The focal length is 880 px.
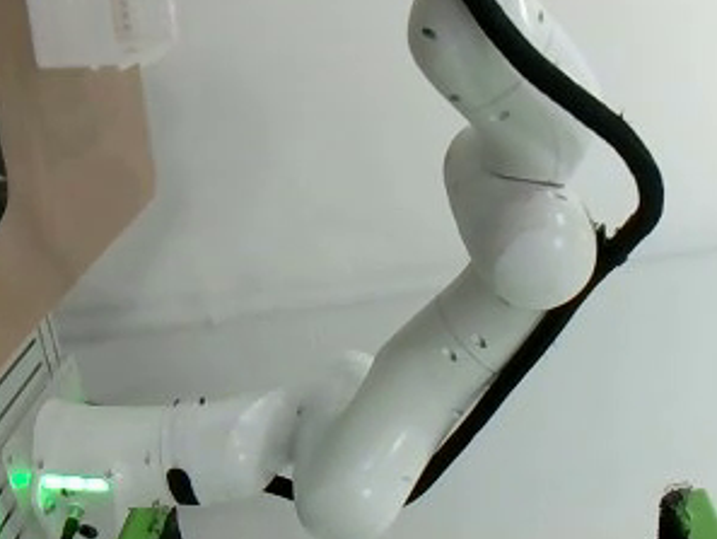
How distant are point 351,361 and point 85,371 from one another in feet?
3.270

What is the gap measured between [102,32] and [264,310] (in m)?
1.172

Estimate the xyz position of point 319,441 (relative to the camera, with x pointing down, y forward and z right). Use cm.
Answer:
(17.2, 86.7, -3.9)

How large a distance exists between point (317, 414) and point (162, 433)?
170 millimetres

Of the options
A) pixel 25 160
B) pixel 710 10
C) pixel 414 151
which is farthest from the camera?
pixel 414 151

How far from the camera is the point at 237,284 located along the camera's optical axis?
1.781 metres

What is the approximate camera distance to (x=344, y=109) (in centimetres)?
163.9

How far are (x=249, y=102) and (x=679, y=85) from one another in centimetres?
80.4

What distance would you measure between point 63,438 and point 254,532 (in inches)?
40.12

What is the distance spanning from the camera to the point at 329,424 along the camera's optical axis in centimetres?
89.2

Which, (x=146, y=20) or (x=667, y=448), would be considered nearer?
(x=146, y=20)

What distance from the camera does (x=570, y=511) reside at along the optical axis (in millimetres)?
1821

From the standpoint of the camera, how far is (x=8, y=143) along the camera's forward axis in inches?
24.01

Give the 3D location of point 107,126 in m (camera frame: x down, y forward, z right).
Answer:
(-0.141, 0.844, -0.251)

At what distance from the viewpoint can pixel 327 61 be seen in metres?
1.601

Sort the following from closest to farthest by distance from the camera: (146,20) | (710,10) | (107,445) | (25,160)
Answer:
(25,160), (146,20), (107,445), (710,10)

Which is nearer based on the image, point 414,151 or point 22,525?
point 22,525

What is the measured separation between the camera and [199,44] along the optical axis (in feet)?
5.237

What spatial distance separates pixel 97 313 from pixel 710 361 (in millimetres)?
1276

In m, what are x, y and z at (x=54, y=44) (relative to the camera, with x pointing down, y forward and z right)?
(-0.179, 0.660, -0.245)

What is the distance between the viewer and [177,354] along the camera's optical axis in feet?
5.981

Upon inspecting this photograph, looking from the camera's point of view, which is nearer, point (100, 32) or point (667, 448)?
point (100, 32)

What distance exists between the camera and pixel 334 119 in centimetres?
164.8
